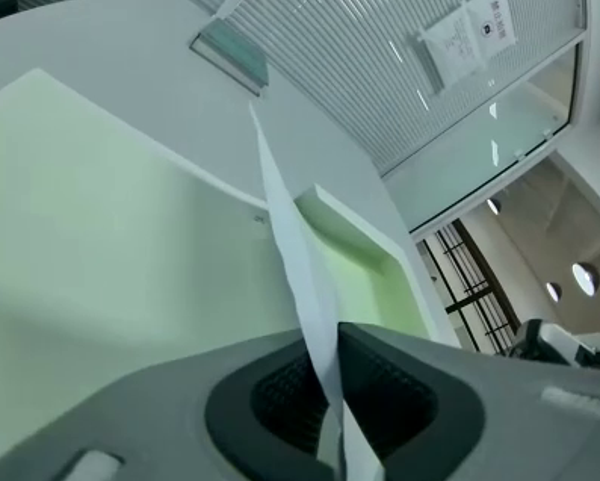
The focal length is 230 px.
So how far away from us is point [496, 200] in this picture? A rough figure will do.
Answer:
469 cm
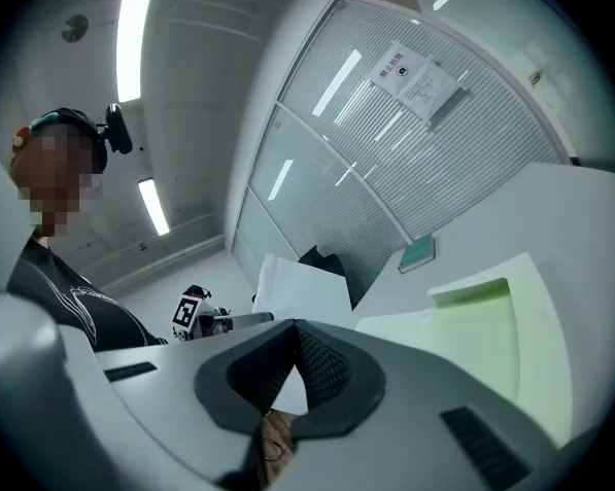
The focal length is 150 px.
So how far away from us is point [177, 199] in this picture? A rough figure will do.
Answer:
278 cm
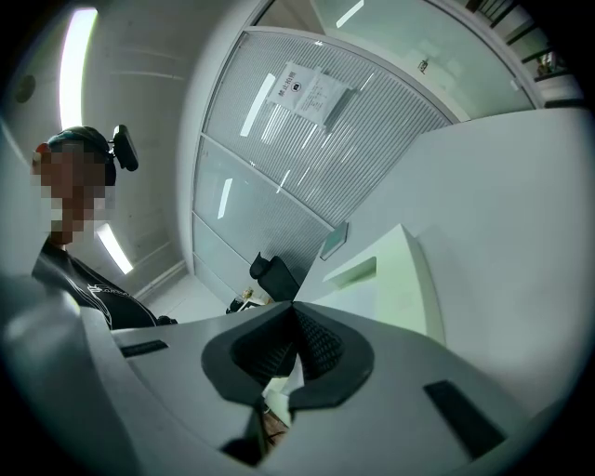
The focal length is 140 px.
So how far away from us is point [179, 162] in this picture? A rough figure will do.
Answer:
156 cm
